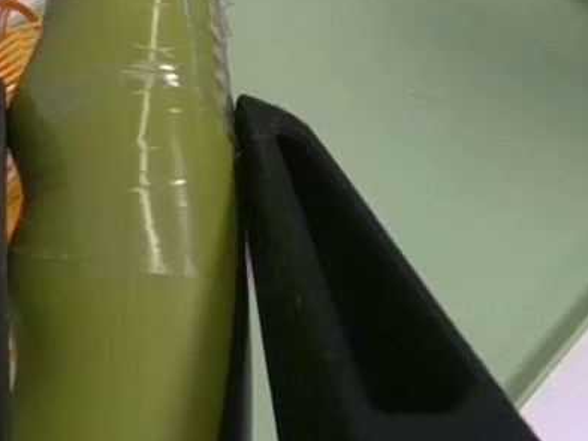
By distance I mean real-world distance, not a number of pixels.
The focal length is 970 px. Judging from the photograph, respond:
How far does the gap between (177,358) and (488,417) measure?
0.035m

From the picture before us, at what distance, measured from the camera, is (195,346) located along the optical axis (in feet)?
0.351

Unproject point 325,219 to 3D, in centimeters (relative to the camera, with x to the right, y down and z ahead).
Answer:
(0.3, 0.0, 10.4)

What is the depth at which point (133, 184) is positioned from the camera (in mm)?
109

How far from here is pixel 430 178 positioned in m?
0.459

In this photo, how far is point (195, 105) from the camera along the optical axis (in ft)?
0.382

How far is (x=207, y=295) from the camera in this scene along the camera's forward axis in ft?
0.357

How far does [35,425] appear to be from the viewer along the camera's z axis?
0.102 m

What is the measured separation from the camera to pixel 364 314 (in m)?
0.095

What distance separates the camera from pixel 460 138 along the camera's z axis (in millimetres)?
471

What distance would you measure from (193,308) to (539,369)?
343mm

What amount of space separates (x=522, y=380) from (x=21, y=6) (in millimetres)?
263

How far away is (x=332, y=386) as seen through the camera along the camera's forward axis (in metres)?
0.085

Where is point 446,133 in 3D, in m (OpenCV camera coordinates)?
(0.066, -0.040, 0.471)

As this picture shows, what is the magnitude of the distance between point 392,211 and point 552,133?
90 millimetres

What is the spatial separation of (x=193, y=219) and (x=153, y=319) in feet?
0.042

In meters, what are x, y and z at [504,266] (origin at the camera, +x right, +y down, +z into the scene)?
(0.085, 0.019, 0.448)

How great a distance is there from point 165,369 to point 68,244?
0.057ft
